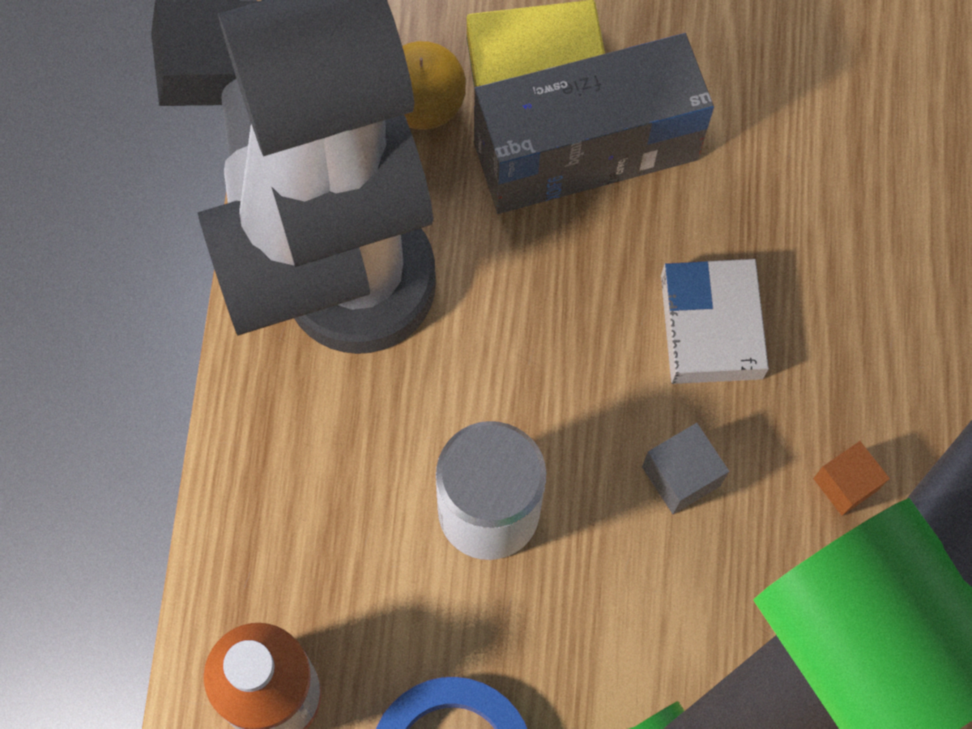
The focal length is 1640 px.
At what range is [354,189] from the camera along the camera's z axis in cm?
103.9

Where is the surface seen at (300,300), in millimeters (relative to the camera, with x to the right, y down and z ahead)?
(-125, -43, 1099)

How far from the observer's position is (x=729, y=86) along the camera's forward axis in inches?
51.72

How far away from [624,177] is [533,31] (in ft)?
0.45

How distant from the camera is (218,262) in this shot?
1.07 meters

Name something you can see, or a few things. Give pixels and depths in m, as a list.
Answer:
- cube [684,468]: 1.167 m
- bottle [262,679]: 1.015 m

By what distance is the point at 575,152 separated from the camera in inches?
47.63

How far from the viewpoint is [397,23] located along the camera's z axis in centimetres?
132.8

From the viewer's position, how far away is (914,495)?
65.3 centimetres

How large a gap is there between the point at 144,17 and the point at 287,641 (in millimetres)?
1326

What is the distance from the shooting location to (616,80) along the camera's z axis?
1.21 meters

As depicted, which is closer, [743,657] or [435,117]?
[743,657]

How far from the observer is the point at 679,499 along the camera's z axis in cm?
116.0

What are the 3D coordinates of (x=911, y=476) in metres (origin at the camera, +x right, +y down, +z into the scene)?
(0.315, 0.083, 1.211)

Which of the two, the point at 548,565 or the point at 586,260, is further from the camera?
the point at 586,260

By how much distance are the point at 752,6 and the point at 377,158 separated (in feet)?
1.47

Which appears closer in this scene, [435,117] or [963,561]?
[963,561]

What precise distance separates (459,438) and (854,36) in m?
0.50
